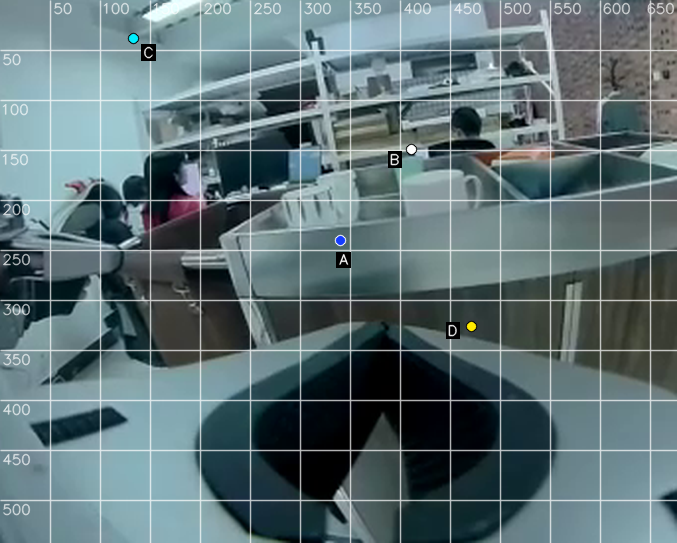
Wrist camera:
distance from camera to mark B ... 2070 mm
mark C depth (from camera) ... 2178 mm
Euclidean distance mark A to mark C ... 3610 mm
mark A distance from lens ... 297 mm
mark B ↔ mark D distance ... 2061 mm
